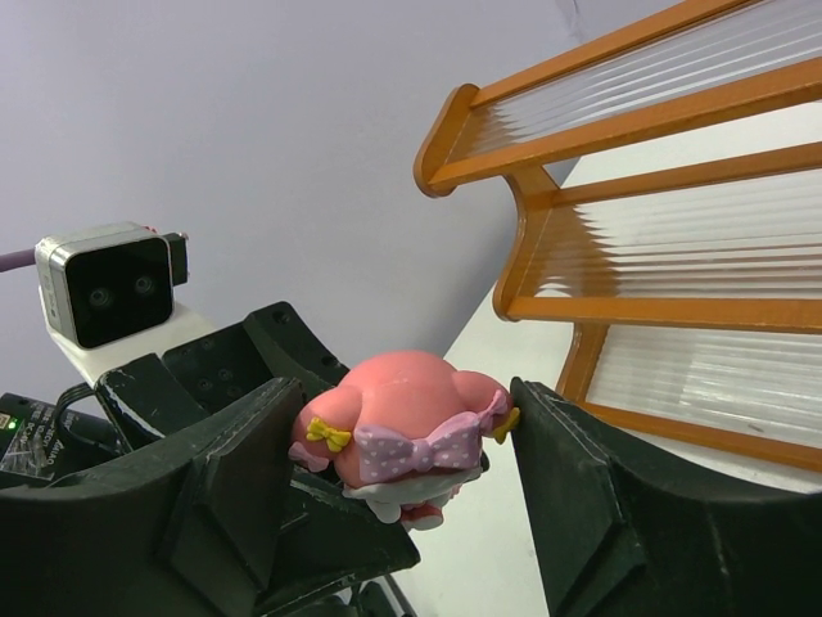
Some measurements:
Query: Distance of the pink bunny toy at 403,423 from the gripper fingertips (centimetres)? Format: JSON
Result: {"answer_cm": 3.2}
